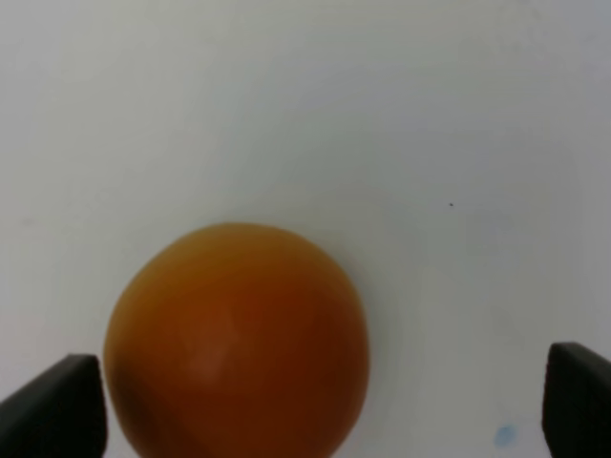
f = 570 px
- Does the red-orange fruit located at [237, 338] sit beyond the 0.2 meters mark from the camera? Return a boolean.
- false
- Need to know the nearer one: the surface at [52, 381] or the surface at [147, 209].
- It's the surface at [52, 381].
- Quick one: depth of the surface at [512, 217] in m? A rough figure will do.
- Maybe 0.17 meters.
